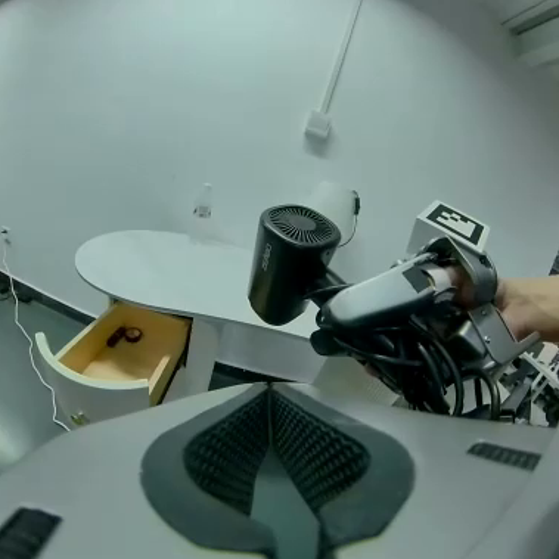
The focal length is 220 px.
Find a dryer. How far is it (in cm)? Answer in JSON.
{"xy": [289, 261], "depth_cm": 17.6}
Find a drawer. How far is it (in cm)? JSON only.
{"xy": [111, 348], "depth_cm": 52.8}
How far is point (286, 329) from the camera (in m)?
0.49
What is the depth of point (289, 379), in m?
1.20
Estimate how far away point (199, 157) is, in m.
0.82
